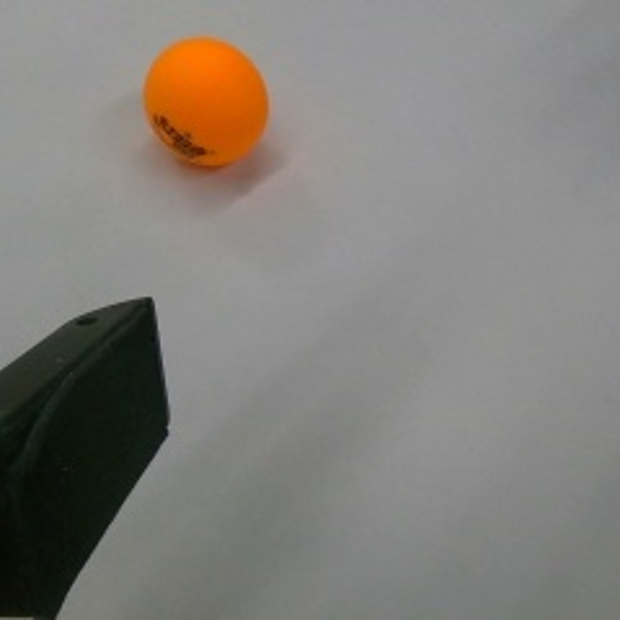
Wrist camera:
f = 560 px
the orange ball at pixel <207, 99> width (real)	38 mm.
the orange ball at pixel <207, 99> depth estimate	173 mm.
